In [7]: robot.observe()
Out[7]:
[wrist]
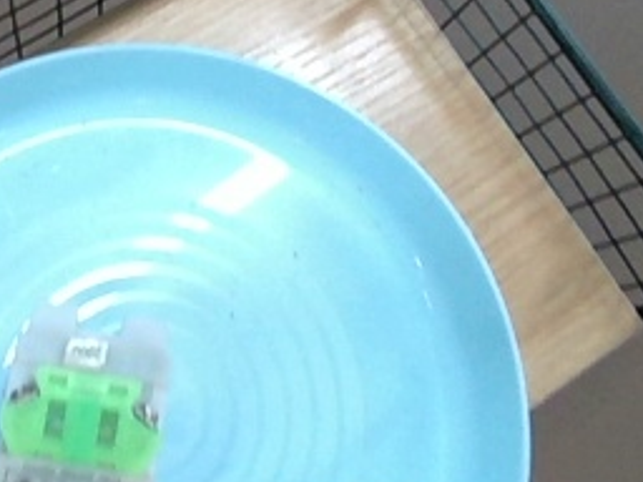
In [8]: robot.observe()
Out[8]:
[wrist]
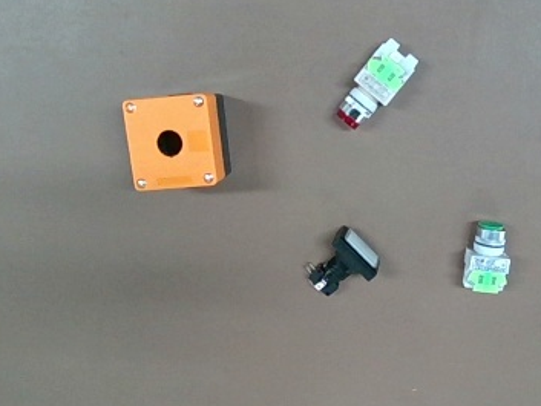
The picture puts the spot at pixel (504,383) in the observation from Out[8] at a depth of 57.8cm.
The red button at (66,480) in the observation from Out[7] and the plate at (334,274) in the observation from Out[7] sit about 9.2cm from each other.
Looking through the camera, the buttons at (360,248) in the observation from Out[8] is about 54.4cm away.
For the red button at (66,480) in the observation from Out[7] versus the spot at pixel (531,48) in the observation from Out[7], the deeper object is the spot at pixel (531,48) in the observation from Out[7].
